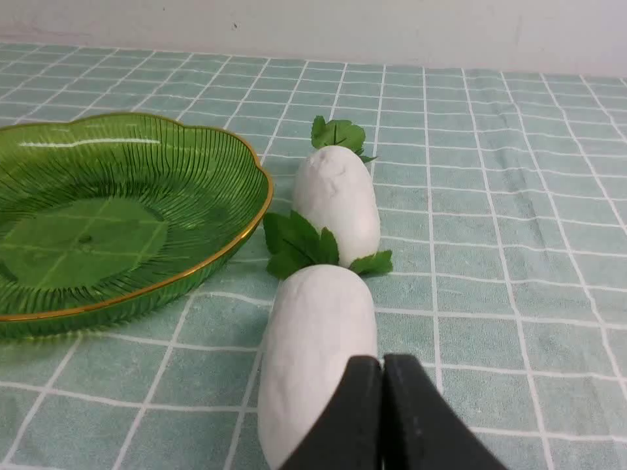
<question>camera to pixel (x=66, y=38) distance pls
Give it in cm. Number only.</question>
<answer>78.4</answer>
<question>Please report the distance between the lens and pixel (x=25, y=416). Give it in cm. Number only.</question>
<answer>29.5</answer>
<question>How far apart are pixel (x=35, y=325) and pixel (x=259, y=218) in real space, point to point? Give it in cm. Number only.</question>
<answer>13.4</answer>
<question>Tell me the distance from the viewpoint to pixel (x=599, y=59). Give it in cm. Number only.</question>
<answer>69.6</answer>
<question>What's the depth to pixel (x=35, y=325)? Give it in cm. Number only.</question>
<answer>30.9</answer>
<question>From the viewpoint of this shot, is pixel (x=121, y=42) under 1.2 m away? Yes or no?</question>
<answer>Yes</answer>
